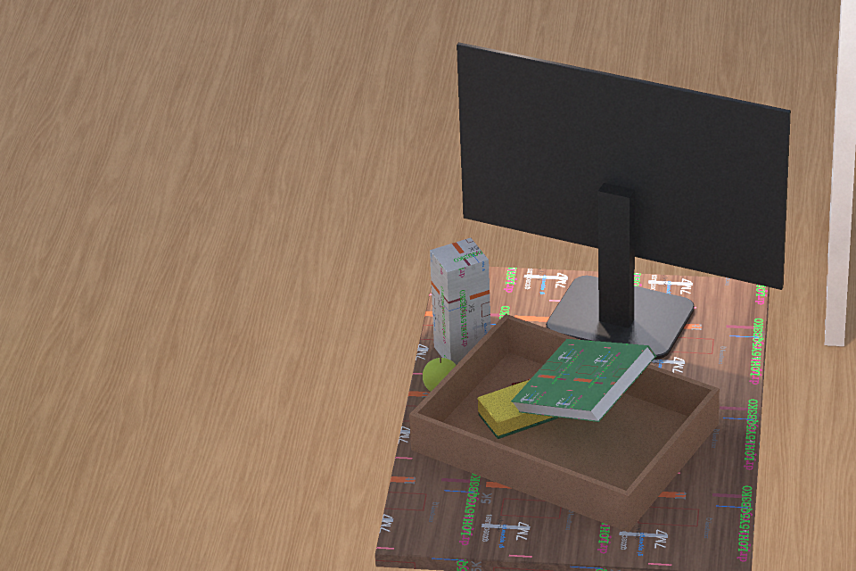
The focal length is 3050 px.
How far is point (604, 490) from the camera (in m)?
4.726
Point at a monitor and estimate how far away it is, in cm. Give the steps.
Pixel: (623, 183)
Endpoints: (461, 181), (784, 247)
Span in pixels = sqrt((784 - 461)^2 + (247 - 181)^2) = 330 px
Physical span: about 56.5 cm
Distance = focal length * physical span / span in pixels = 3050 * 56.5 / 330 = 522.2 cm
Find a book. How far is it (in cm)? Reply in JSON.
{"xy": [583, 379], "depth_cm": 483.0}
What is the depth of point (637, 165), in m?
4.964
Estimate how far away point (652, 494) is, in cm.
478.8
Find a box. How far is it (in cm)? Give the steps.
Pixel: (459, 298)
Endpoints: (458, 241), (463, 356)
Span in pixels = sqrt((463 - 458)^2 + (356 - 241)^2) = 115 px
Physical span: about 19.9 cm
Distance = focal length * physical span / span in pixels = 3050 * 19.9 / 115 = 527.8 cm
